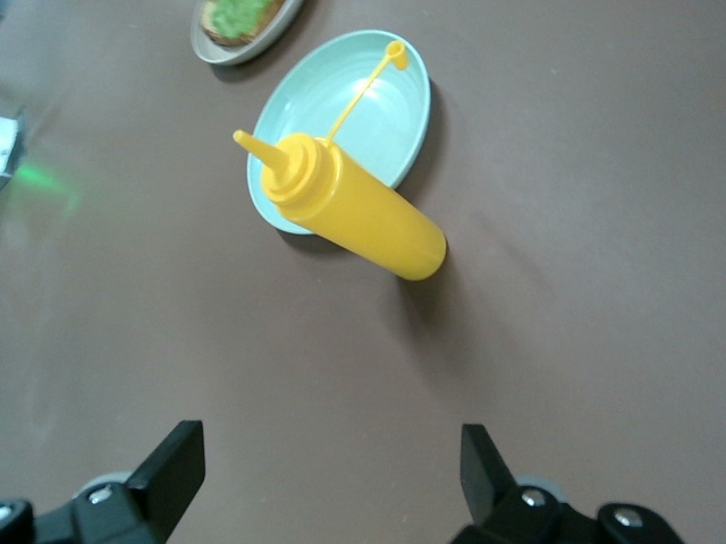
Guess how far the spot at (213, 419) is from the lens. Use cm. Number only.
40.6
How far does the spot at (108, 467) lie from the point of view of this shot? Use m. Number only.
0.475
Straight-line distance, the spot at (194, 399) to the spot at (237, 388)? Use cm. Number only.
6.0
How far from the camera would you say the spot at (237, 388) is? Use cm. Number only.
40.1
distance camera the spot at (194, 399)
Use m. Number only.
0.428
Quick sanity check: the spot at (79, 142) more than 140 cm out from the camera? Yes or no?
No
